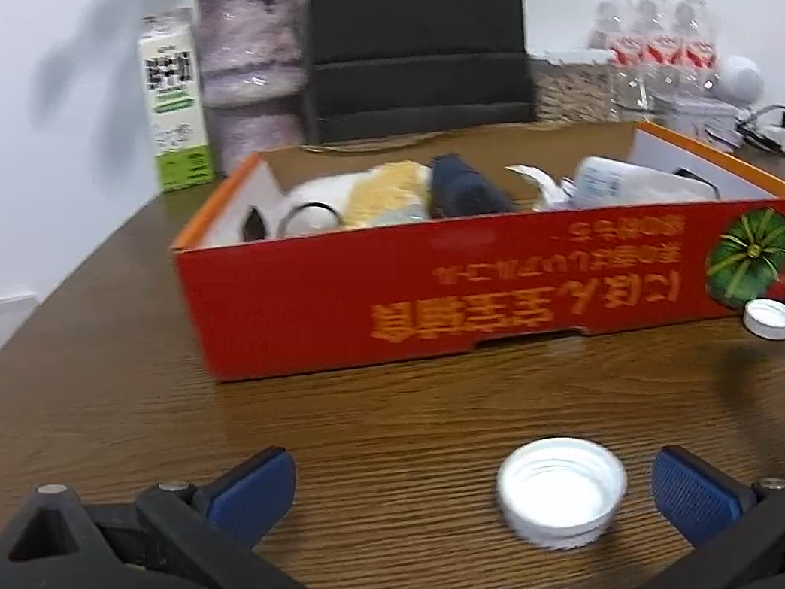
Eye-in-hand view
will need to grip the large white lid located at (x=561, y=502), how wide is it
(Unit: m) 0.042 m.
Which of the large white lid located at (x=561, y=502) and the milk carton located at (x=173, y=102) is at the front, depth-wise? The large white lid.
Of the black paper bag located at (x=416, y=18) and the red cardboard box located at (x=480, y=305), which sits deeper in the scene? The black paper bag.
